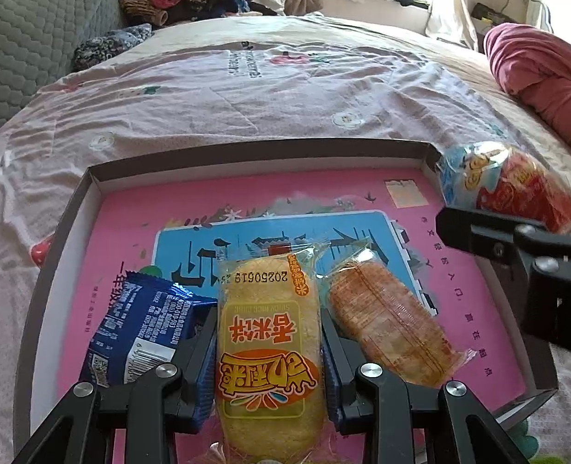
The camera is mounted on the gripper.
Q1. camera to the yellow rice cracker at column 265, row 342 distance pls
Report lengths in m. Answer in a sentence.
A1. The yellow rice cracker at column 265, row 342 has a depth from the camera of 0.094m.

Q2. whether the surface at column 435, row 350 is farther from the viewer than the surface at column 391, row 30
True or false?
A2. false

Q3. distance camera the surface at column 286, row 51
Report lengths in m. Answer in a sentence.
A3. From the lens, the surface at column 286, row 51 is about 0.499m away.

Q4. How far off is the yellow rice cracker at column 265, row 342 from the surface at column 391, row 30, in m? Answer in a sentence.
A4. The segment joining the surface at column 391, row 30 and the yellow rice cracker at column 265, row 342 has a length of 1.377m.

